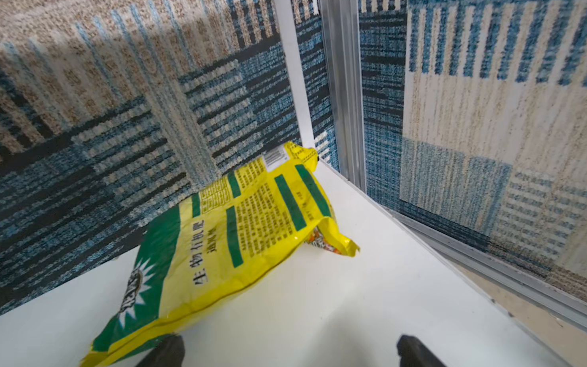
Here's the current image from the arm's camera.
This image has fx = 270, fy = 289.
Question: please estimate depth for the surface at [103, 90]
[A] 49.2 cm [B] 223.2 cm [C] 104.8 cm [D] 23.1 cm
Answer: [D] 23.1 cm

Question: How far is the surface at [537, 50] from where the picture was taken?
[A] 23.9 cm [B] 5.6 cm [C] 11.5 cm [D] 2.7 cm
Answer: [A] 23.9 cm

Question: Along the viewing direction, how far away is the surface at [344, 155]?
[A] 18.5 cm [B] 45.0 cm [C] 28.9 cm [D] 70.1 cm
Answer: [B] 45.0 cm

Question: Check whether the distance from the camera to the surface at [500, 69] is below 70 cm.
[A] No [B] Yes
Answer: [B] Yes

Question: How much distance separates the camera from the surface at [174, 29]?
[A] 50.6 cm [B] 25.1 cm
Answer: [B] 25.1 cm

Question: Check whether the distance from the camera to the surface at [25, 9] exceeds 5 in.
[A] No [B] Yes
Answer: [B] Yes

